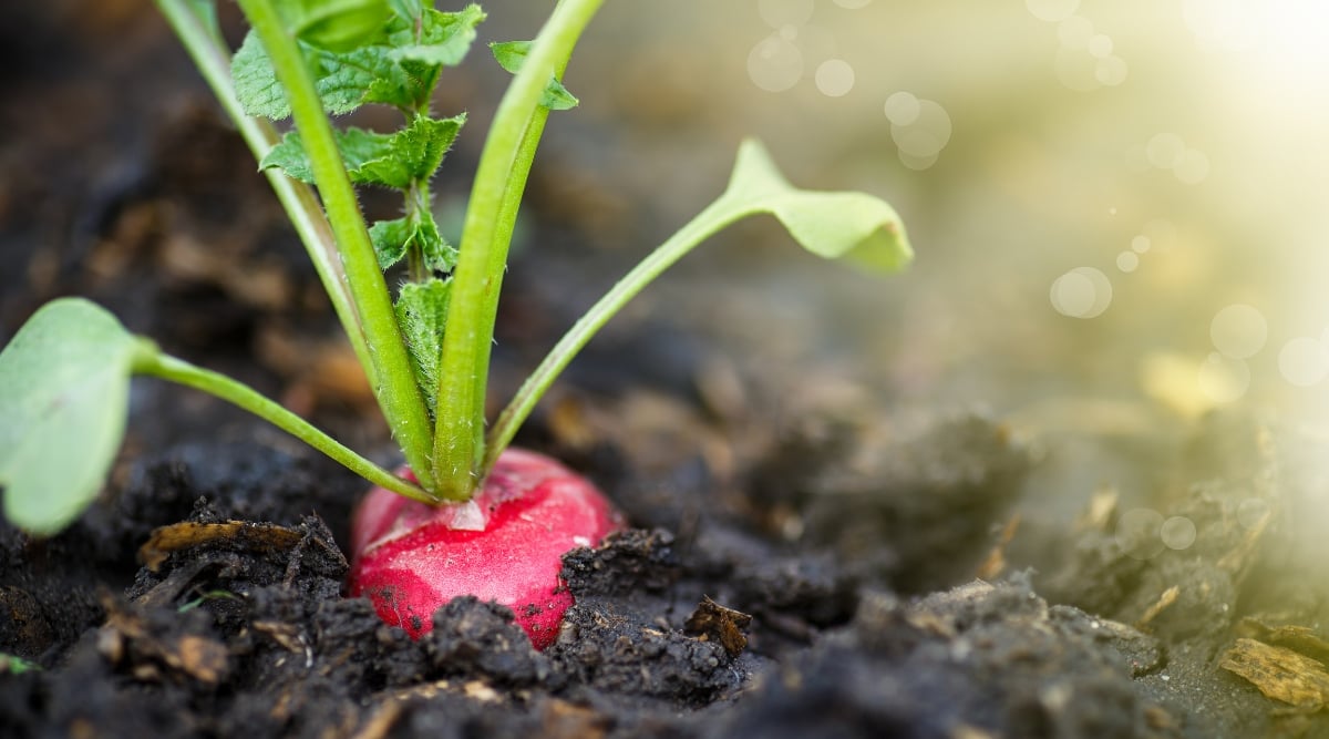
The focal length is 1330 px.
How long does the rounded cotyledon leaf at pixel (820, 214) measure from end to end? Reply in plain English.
That's around 0.018 metres.
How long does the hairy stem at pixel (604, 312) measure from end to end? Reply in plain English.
That's around 0.035 metres.
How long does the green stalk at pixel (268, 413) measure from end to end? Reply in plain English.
That's around 0.028 metres.
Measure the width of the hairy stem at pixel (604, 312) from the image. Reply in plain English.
That'd be about 0.002 metres.
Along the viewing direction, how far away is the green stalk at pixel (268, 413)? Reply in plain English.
Maybe 0.114 metres.
